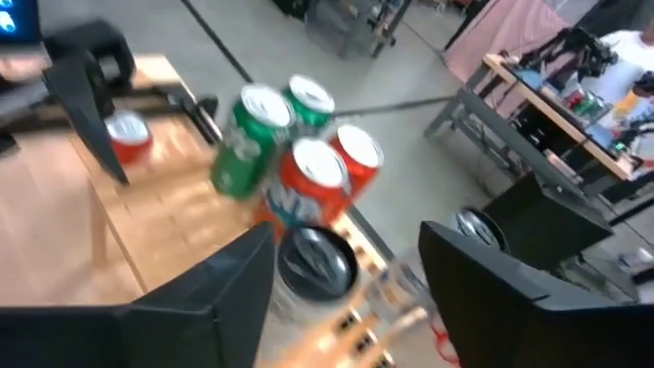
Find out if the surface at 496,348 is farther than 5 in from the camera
No
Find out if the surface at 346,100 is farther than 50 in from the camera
Yes
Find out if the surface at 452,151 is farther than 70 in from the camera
Yes
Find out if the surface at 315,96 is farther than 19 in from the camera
No
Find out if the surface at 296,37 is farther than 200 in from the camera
No
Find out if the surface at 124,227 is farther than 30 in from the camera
No
